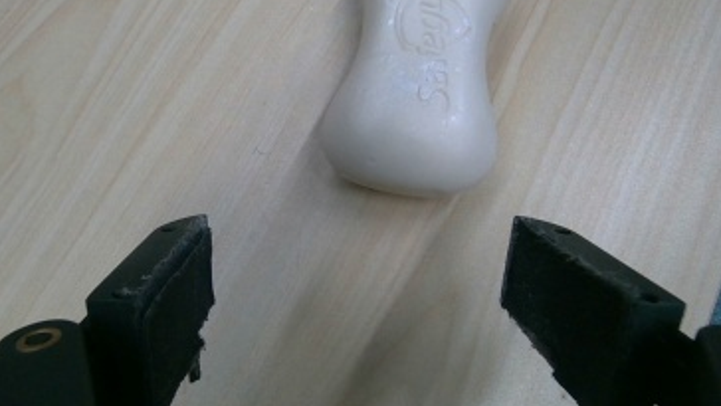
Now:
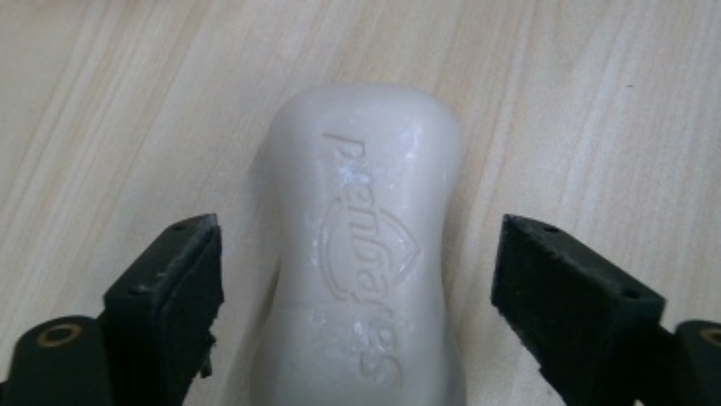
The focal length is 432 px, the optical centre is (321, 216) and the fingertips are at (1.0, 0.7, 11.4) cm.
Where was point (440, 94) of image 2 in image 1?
out of view
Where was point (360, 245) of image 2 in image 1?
[427, 17]
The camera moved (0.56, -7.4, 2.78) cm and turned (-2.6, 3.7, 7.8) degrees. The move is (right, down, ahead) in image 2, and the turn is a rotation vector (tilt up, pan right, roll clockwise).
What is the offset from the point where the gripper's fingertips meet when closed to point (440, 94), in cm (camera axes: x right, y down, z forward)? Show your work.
Match in image 1: out of view, so can't triangulate
Estimated depth ≈ 13.6 cm
Right of the camera = (x - centre x) * depth / focal length = (440 - 321) * 13.6 / 432 = 3.7 cm
Down from the camera = (y - centre y) * depth / focal length = (94 - 216) * 13.6 / 432 = -3.8 cm
From the fingertips = (right, down, depth) - fingertips = (3.7, -3.8, 13.6) - (1.0, 0.7, 11.4) = (2.7, -4.5, 2.2) cm
Between the fingers? no
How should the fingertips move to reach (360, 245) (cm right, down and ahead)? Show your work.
Match in image 1: (427, 17)
Lens distortion: small
With the camera's turn undone = (427, 17) rotated by (2.6, -3.7, -7.8) degrees = (371, -16)
Disparity in y = -16 - 245 = -261 px
Pixels from centre = -16 - 216 = -232 px
Depth = (focal length * move down - pixels from centre * move ahead) / disparity = (432 * (-7.4) - (-232) * 2.78) / (-261) = (-3196.8 - (-644.96)) / (-261) = -2551.84 / (-261) = 9.8 cm
Right of the camera = (x - centre x) * depth / focal length = (360 - 321) * 9.8 / 432 = 0.9 cm
Down from the camera = (y - centre y) * depth / focal length = (245 - 216) * 9.8 / 432 = 0.7 cm
From the fingertips = (right, down, depth) - fingertips = (0.9, 0.7, 9.8) - (1.0, 0.7, 11.4) = (-0.1, 0.0, -1.6) cm
Between the fingers? yes
